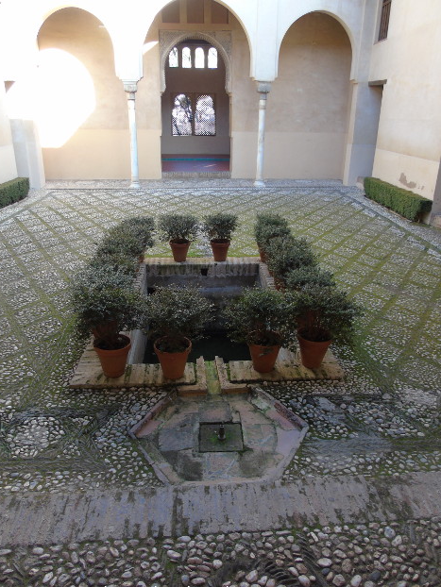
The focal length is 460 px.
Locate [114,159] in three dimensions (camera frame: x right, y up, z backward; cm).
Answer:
(-344, 438, -1504)

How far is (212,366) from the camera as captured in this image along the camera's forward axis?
14.3 feet

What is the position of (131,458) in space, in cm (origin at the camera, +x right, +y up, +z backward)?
(-60, -111, -311)

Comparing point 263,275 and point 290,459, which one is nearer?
point 290,459

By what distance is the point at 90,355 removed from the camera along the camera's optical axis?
4.28 m

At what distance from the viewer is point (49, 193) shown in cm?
1284

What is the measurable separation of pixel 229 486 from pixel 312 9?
13.7 meters

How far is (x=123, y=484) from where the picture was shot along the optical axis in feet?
9.41

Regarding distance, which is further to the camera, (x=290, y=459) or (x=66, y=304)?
(x=66, y=304)

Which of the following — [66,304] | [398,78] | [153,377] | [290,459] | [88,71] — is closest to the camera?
[290,459]

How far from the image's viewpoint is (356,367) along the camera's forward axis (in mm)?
4282

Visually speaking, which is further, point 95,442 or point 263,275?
point 263,275

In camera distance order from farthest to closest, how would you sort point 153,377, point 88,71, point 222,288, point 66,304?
point 88,71 → point 222,288 → point 66,304 → point 153,377

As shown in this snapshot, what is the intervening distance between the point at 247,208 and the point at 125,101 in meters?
6.42

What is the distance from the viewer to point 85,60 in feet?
46.3

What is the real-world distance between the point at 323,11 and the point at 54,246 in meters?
10.4

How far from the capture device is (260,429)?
3.46 metres

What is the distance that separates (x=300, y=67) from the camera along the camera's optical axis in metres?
14.9

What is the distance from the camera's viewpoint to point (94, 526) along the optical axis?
2.55 m

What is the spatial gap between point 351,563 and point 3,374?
3.19 meters

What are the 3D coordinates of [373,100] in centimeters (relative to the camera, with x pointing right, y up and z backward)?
(454, 573, -1364)

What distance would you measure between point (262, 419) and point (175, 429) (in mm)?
681

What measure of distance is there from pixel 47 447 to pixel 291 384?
1980 millimetres
